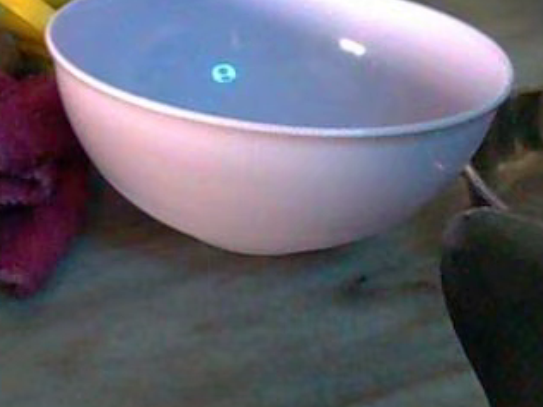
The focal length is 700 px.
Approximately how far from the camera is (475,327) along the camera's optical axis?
3.72 inches

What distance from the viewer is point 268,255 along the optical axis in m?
0.222

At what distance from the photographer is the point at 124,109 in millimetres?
179

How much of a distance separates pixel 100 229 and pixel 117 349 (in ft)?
0.180

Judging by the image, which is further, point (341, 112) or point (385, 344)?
point (341, 112)

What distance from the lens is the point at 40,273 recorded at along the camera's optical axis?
194 millimetres

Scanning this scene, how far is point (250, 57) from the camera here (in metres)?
0.279

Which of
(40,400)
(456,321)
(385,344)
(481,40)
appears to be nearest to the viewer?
(456,321)

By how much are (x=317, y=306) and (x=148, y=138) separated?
0.226 ft

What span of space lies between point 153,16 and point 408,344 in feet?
0.488

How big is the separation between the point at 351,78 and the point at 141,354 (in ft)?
0.483

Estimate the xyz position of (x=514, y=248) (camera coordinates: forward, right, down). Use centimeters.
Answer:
(8.7, 2.8, 0.5)

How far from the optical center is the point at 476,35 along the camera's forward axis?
0.244m

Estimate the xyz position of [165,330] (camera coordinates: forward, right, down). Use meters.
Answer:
(0.188, -0.029, 0.034)

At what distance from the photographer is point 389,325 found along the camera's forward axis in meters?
0.201

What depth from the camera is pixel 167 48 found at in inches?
10.27

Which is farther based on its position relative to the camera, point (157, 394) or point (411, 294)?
point (411, 294)

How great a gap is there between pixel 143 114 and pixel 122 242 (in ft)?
0.183

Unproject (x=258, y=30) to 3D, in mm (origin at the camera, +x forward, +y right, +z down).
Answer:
(280, -6, -70)

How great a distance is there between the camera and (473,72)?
236 mm

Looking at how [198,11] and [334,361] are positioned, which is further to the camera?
[198,11]

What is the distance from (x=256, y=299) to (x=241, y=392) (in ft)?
0.119

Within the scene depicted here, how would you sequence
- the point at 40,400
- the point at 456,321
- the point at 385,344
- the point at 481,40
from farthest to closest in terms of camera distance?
the point at 481,40 > the point at 385,344 > the point at 40,400 > the point at 456,321
